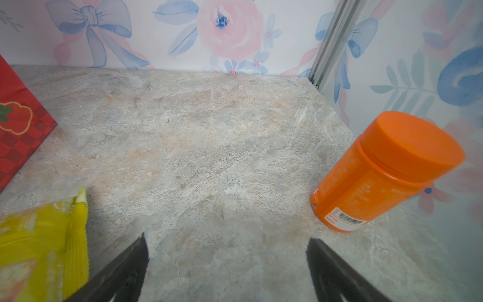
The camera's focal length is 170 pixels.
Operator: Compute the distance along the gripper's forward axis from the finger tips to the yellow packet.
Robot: 0.010 m
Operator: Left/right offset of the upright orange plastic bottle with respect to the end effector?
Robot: 0.110 m to the right
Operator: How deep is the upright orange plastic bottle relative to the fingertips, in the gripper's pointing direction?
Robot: 0.038 m
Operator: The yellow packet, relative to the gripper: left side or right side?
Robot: left
